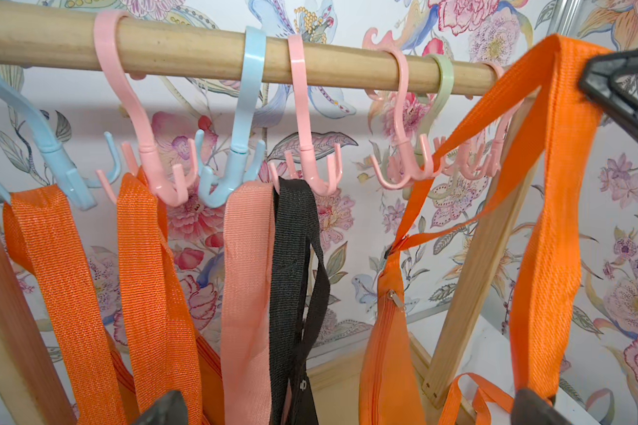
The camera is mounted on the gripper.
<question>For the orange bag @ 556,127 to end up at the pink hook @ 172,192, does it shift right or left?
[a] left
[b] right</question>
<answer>a</answer>
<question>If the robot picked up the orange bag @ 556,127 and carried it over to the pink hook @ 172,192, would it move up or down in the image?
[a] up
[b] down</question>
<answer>b</answer>
